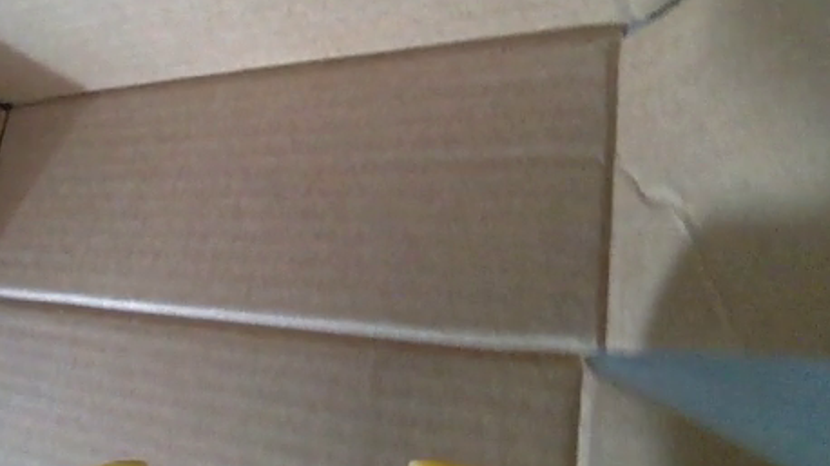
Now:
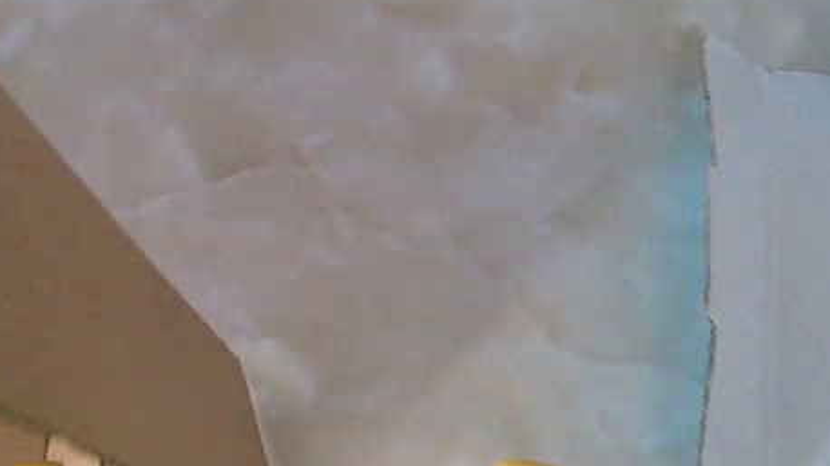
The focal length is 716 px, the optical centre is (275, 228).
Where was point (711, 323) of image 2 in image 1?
out of view
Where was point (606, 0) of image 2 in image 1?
out of view
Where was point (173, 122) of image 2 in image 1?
out of view
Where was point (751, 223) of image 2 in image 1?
out of view
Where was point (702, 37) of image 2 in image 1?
out of view
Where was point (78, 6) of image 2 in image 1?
out of view
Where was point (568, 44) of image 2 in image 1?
out of view
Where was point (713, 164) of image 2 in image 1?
out of view
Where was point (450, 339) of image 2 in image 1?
out of view
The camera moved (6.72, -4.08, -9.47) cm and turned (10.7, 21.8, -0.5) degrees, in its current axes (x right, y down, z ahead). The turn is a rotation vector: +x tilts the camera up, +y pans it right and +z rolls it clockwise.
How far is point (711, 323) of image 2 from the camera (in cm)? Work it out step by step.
Match in image 1: out of view, so can't triangulate
Estimated depth: about 18.1 cm
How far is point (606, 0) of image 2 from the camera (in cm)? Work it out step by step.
Match in image 1: out of view, so can't triangulate
Estimated depth: about 22.1 cm
